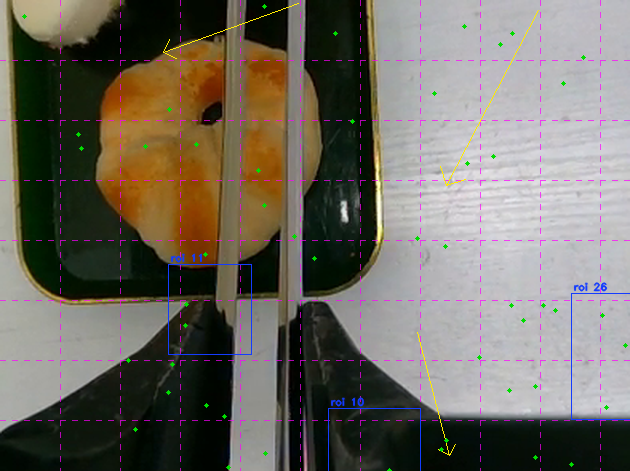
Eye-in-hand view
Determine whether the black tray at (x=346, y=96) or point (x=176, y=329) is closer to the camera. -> point (x=176, y=329)
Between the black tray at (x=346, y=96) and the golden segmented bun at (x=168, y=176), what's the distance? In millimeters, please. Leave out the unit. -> 97
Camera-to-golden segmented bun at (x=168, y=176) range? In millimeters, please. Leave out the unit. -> 270
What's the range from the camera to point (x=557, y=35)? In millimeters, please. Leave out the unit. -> 303
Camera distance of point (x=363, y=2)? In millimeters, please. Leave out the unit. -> 294
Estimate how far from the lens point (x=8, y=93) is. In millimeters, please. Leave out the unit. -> 335
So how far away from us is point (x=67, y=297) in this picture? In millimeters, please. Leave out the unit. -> 307
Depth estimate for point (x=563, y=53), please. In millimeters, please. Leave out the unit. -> 303
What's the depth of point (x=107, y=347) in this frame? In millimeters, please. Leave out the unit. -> 327
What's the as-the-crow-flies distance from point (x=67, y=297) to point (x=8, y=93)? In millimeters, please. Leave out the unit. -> 121
